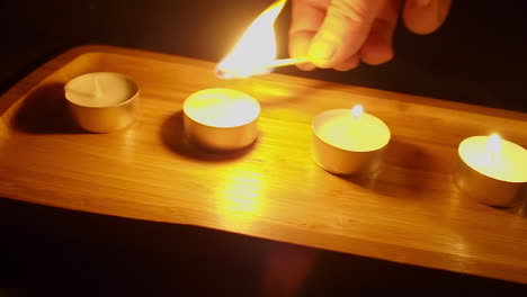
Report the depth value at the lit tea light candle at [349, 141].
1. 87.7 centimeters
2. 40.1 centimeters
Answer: 2
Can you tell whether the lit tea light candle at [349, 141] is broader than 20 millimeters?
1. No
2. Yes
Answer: 2
